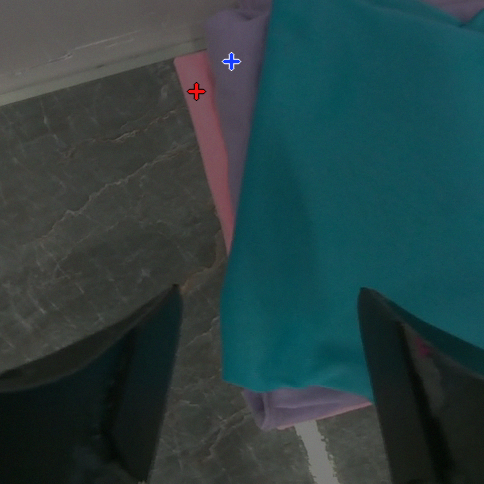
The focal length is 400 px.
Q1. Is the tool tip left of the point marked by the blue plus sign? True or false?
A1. false

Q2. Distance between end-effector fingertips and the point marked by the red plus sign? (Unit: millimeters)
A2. 164

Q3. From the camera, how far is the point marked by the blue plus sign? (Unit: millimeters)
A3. 215

